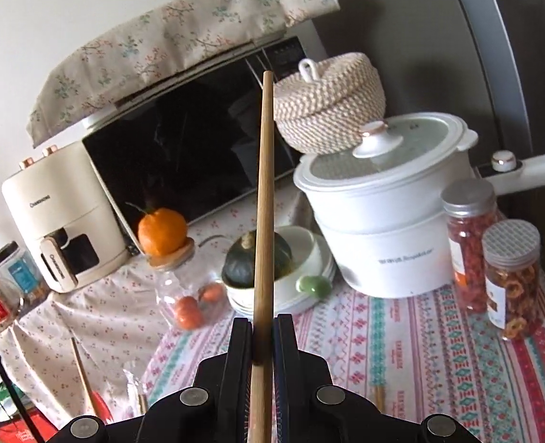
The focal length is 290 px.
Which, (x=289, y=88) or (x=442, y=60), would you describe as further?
(x=442, y=60)

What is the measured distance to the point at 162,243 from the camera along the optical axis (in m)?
0.537

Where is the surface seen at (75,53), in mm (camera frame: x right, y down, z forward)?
(-350, -304, 509)

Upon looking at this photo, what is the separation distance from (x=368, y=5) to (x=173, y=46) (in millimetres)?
421

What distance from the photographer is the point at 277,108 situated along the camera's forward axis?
0.457 metres

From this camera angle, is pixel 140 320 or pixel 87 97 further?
pixel 140 320

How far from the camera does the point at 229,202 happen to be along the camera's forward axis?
69.5 centimetres

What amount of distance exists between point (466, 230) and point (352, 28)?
63.0 centimetres

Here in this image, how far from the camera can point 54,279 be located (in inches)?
26.86

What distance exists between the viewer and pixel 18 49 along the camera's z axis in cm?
72.2

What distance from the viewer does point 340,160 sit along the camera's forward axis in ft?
1.489

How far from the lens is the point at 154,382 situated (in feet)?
1.582

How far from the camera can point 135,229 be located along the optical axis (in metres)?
0.644

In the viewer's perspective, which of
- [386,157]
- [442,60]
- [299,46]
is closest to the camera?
[386,157]

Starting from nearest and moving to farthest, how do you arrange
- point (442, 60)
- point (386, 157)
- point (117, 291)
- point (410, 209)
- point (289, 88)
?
point (410, 209)
point (386, 157)
point (289, 88)
point (442, 60)
point (117, 291)

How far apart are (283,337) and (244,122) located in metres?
0.598

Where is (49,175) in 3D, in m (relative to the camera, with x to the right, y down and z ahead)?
(-0.462, -0.099, 0.623)

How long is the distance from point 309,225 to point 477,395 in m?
0.526

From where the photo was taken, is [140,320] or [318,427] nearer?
[318,427]

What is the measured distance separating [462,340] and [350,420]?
34.5cm

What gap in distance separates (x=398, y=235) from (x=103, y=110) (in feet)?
1.720

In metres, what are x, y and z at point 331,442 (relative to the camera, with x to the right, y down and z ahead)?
(0.014, 0.049, 0.067)

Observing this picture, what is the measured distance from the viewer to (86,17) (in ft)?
2.491
